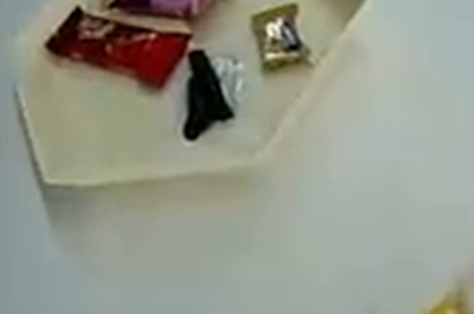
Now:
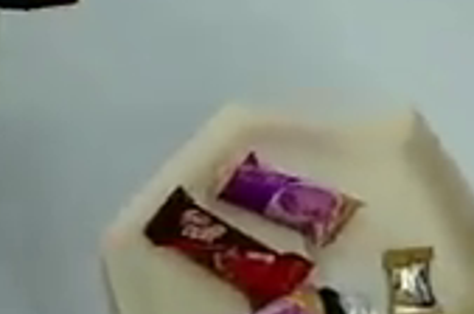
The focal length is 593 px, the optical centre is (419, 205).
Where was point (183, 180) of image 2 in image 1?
[80, 0]
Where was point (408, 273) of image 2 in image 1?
[273, 25]
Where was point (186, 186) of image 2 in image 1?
[82, 4]
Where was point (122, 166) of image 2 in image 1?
[30, 13]
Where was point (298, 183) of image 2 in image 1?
out of view
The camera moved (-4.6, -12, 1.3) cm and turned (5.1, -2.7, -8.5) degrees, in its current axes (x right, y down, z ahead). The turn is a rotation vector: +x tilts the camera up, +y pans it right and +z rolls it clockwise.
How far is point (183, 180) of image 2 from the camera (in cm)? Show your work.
Match in image 1: (80, 0)
Lens distortion: too large to triangulate
Depth by eye ≈ 32.7 cm
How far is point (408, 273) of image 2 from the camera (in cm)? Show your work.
Match in image 1: (273, 25)
Lens distortion: too large to triangulate
Depth by eye ≈ 31.1 cm
